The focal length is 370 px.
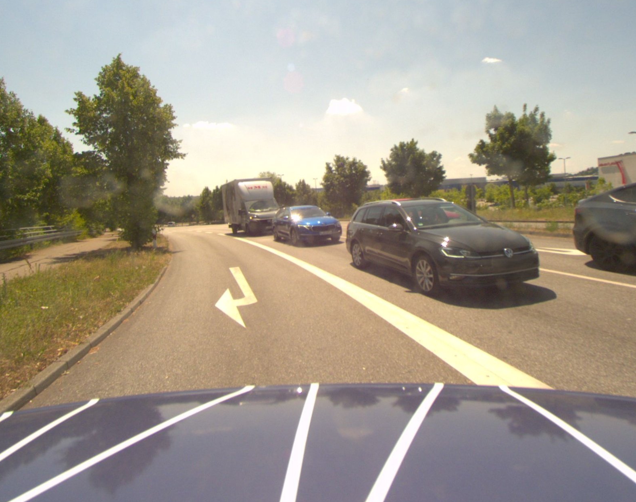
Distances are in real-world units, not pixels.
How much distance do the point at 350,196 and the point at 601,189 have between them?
30.9 metres

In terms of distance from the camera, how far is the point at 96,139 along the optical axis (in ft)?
45.8

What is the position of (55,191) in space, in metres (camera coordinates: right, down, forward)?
(-17.05, -3.94, 23.41)

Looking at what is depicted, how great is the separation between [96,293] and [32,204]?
37.1 ft

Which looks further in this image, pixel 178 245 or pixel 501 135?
pixel 501 135

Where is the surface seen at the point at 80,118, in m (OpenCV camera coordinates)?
(-9.53, -5.31, 14.02)

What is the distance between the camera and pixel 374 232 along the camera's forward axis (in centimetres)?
730

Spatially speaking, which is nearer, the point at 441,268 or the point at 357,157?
the point at 441,268

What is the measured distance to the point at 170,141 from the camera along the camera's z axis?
1586cm

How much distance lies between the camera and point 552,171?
113 feet

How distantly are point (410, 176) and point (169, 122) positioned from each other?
106ft

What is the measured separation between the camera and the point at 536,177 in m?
34.8

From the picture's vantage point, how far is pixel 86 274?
9.32 m

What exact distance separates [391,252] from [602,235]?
141 inches

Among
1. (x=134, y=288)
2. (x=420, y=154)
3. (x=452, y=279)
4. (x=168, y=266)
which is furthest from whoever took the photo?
(x=420, y=154)

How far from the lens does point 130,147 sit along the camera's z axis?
15.2 metres

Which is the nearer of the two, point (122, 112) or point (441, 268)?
point (441, 268)

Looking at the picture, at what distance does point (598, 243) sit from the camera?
6505 millimetres

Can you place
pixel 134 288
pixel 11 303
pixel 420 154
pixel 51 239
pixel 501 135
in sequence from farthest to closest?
pixel 420 154, pixel 501 135, pixel 51 239, pixel 134 288, pixel 11 303

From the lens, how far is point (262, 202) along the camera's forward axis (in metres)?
20.7

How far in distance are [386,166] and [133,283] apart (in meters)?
37.5

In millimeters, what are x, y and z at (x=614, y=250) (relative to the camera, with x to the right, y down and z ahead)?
(4979, -35, 6250)

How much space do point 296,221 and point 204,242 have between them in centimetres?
807
